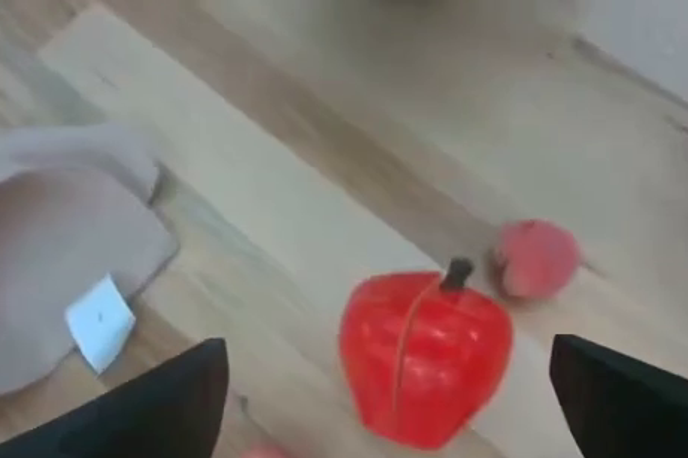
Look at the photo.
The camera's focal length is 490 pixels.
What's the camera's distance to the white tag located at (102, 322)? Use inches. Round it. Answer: 8 inches.
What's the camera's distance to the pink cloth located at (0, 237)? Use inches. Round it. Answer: 8 inches.
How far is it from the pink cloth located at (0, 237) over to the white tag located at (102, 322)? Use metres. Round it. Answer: 0.06 metres.
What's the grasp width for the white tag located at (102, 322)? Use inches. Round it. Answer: 1 inch.
